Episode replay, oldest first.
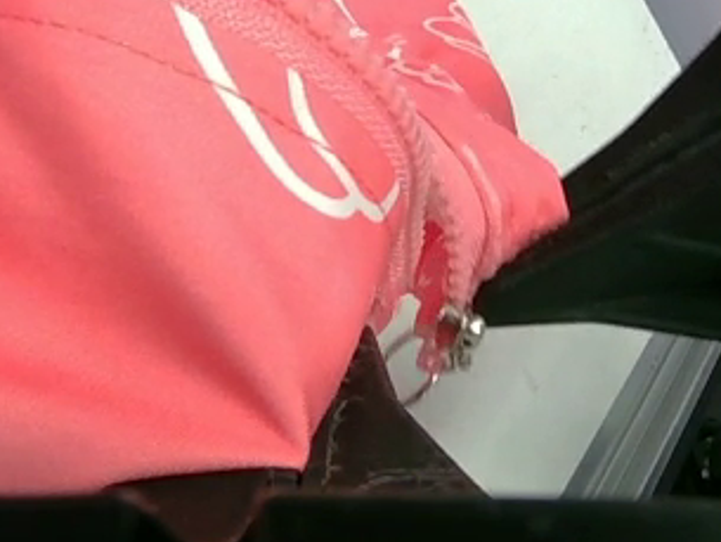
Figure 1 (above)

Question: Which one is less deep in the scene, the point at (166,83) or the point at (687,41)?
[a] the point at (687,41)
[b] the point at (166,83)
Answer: [b] the point at (166,83)

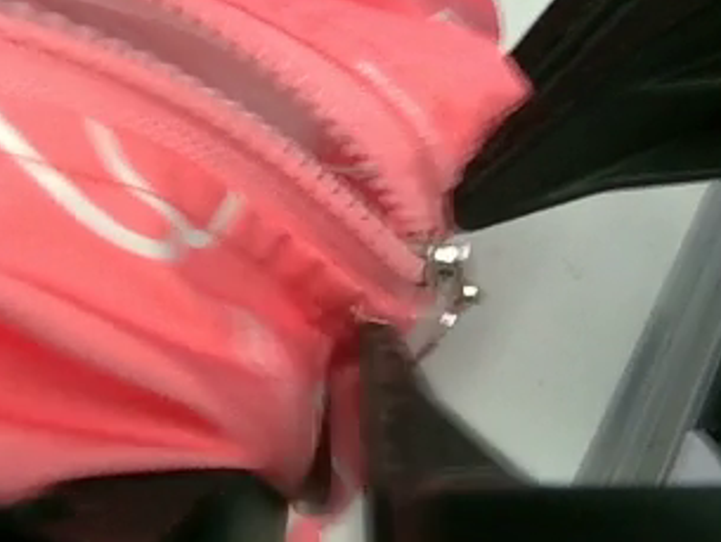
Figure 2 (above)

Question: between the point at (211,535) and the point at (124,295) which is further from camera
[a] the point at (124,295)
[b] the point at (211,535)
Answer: [a] the point at (124,295)

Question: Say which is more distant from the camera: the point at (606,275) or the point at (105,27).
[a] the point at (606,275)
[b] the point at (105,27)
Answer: [a] the point at (606,275)

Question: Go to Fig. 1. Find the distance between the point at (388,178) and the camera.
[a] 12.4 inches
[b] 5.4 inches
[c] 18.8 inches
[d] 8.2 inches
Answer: [b] 5.4 inches

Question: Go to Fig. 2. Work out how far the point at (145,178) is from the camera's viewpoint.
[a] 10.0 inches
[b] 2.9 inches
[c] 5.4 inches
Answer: [c] 5.4 inches

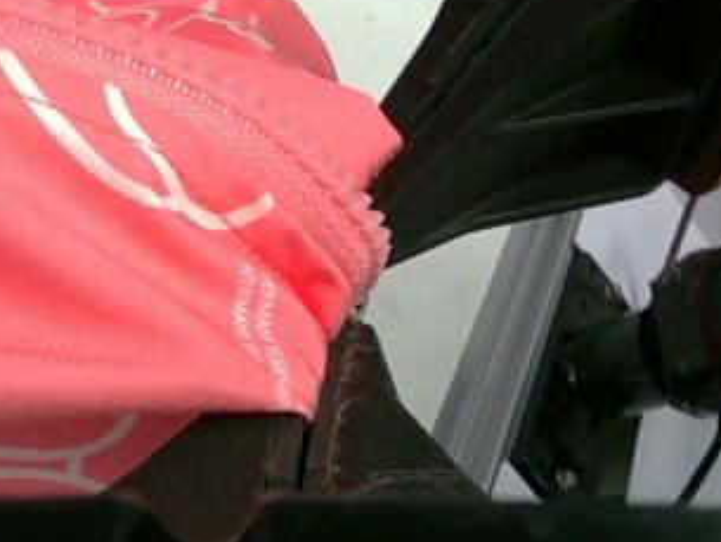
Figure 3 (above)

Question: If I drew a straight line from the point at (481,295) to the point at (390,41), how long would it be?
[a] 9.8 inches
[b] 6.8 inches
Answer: [b] 6.8 inches

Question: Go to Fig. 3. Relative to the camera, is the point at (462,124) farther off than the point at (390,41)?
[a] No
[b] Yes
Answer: [a] No

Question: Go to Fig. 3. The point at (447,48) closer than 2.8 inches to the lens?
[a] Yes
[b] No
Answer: [b] No

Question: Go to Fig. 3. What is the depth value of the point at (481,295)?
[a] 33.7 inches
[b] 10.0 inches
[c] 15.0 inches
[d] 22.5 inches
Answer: [d] 22.5 inches

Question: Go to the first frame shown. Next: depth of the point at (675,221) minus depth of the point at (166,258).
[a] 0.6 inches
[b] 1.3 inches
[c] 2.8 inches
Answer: [c] 2.8 inches

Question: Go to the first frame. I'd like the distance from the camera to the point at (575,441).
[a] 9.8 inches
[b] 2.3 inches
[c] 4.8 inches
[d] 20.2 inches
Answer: [d] 20.2 inches

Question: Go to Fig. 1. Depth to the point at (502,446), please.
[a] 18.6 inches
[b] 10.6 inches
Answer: [a] 18.6 inches

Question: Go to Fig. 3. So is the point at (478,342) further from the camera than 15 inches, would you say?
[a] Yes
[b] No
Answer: [a] Yes

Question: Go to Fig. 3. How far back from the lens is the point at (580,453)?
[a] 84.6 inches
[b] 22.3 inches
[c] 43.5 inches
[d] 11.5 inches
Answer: [b] 22.3 inches

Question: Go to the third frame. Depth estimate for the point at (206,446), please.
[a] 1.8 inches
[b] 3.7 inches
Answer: [b] 3.7 inches

